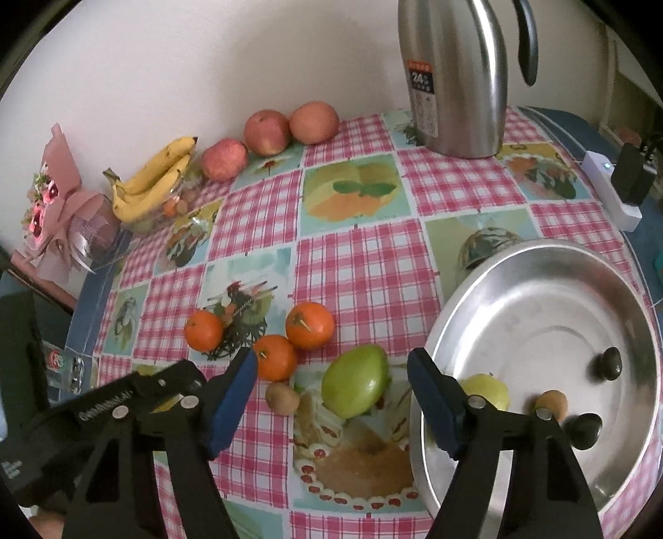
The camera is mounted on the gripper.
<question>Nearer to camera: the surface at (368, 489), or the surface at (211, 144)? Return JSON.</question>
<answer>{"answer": "surface at (368, 489)"}</answer>
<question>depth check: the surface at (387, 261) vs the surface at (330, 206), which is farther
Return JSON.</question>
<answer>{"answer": "surface at (330, 206)"}</answer>
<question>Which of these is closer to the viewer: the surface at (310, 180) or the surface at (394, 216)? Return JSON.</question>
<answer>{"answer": "surface at (394, 216)"}</answer>
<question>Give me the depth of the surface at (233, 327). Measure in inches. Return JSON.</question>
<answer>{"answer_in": 9}</answer>
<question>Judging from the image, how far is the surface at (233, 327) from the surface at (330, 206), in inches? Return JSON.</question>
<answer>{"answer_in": 6}</answer>
